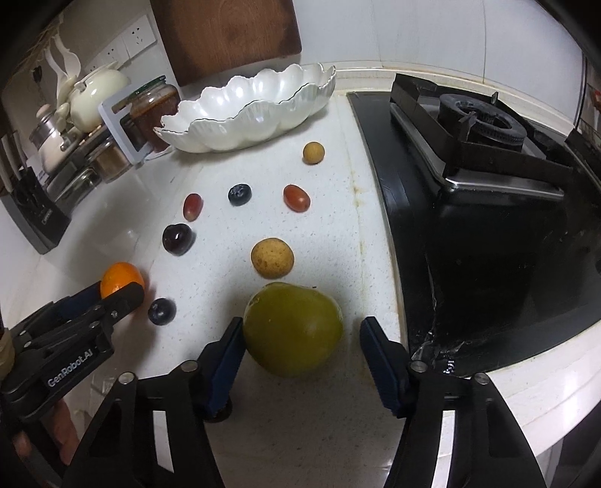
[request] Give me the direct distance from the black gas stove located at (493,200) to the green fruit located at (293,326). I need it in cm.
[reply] 20.5 centimeters
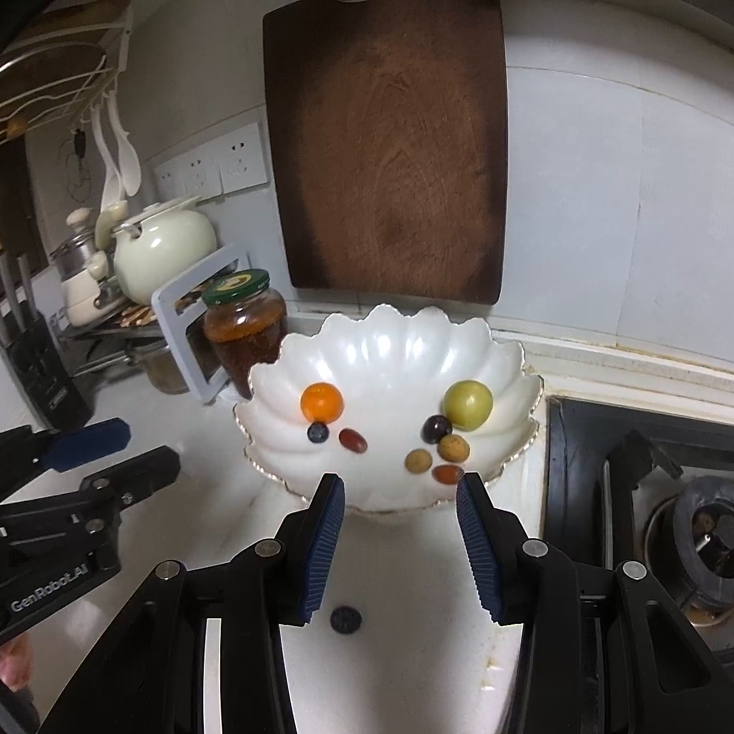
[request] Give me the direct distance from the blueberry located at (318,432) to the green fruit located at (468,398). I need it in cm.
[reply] 14.8 centimeters
